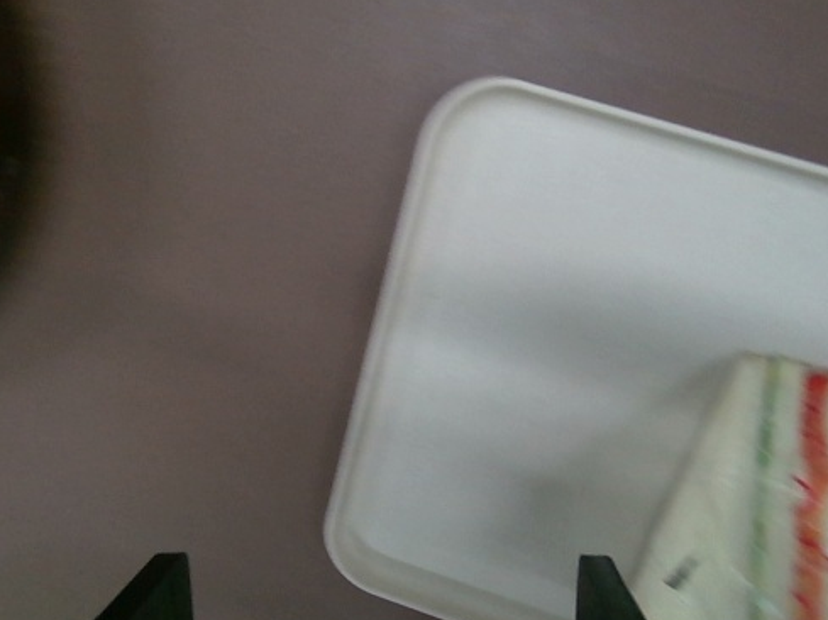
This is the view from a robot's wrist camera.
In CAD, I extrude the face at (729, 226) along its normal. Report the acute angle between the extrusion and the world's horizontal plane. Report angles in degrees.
90
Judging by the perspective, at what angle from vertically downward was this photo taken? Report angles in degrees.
18
